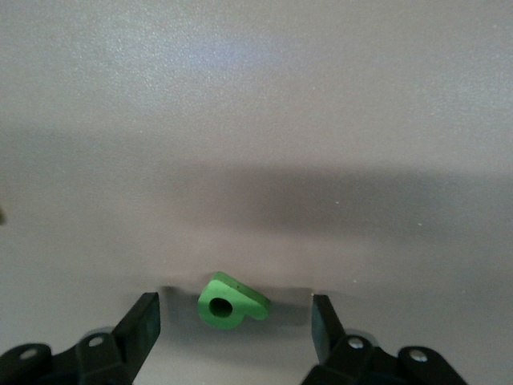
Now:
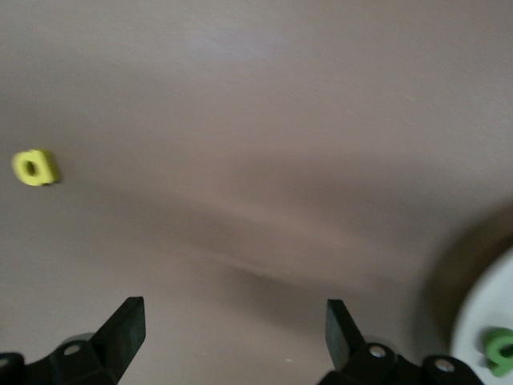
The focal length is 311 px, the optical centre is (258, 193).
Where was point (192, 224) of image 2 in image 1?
[206, 241]
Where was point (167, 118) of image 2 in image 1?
[145, 94]
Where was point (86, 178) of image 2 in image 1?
[40, 208]
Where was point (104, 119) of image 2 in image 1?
[53, 114]
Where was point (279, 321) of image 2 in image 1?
hidden
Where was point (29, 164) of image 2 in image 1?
out of view
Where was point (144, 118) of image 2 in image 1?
[111, 101]
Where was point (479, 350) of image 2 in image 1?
out of view
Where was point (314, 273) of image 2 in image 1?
[392, 275]
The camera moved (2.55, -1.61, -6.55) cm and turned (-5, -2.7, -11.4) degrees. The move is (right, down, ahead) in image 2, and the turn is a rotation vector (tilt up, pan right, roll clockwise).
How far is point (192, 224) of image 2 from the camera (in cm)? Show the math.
Match in image 1: (206, 241)
Lens distortion: small
With the camera's turn undone = (206, 241) rotated by (5, 2.7, 11.4) degrees = (216, 204)
Shift in x = 216 - 192 = 24 px
Pixels from centre = 216 - 258 = -42 px
Depth = (focal length * move right - pixels from centre * move ahead) / shift = (311 * 2.55 - (-42) * (-6.55)) / 24 = (793.05 - 275.1) / 24 = 517.95 / 24 = 21.6 cm
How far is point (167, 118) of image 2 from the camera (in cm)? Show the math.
Match in image 1: (145, 94)
Lens distortion: small
With the camera's turn undone = (145, 94) rotated by (5, 2.7, 11.4) degrees = (182, 45)
Shift in y = 45 - 118 = -73 px
Pixels from centre = 45 - 193 = -148 px
Depth = (focal length * move down - pixels from centre * move ahead) / shift = (311 * (-1.61) - (-148) * (-6.55)) / (-73) = (-500.71 - 969.4) / (-73) = -1470.11 / (-73) = 20.1 cm
